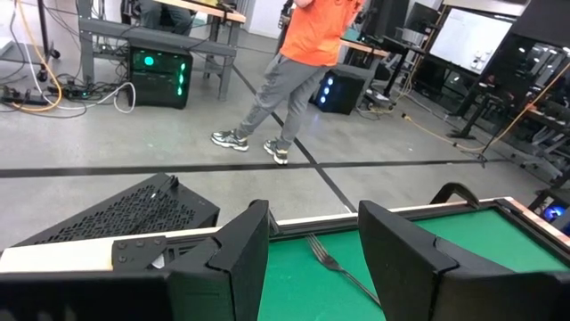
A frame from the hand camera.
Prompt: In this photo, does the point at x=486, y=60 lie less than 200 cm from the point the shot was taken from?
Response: No.

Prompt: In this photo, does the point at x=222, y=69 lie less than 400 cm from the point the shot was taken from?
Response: Yes.

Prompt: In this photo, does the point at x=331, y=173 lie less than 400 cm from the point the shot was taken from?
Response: Yes.

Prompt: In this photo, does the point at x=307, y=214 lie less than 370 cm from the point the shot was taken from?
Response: Yes.

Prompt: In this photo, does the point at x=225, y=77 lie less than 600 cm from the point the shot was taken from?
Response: Yes.

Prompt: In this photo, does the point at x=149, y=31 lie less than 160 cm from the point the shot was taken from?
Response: No.

